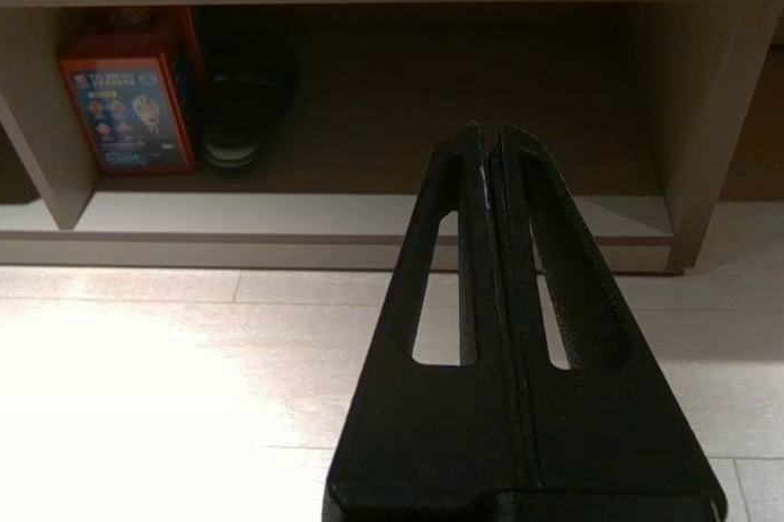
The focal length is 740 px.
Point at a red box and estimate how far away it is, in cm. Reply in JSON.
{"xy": [132, 70], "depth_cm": 92.2}
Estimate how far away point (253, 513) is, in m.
0.767
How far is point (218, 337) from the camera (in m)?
0.925
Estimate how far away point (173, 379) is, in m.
0.883
